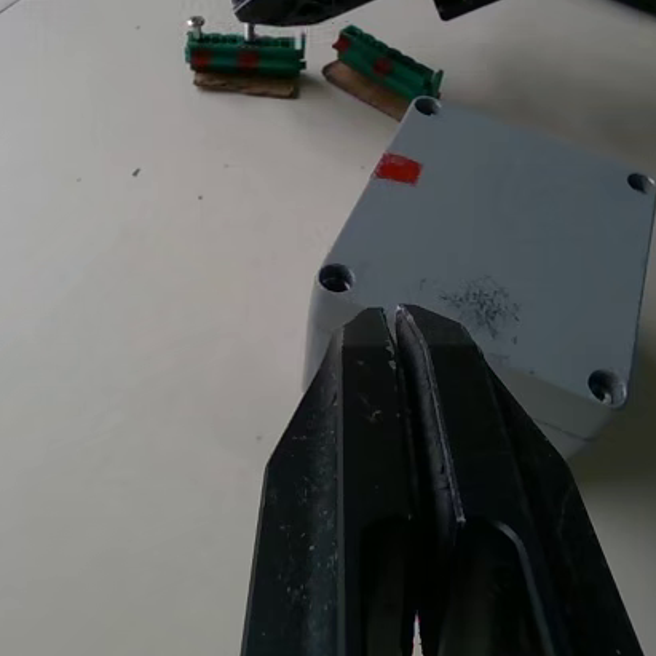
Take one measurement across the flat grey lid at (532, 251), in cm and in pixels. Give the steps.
Actual size ~ 7.3 cm
Endpoints: (366, 186), (642, 295)
Size in the image = sqrt((642 - 366)**2 + (295 - 186)**2) = 297 px
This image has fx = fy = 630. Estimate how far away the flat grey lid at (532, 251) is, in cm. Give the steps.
Distance from the camera = focal length * actual size / size in the image = 630 * 7.3 / 297 = 15.5 cm
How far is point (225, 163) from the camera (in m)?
0.241
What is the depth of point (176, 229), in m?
0.221
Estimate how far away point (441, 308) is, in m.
0.139
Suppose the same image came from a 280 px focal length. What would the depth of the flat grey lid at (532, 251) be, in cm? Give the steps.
Distance from the camera = focal length * actual size / size in the image = 280 * 7.3 / 297 = 6.9 cm
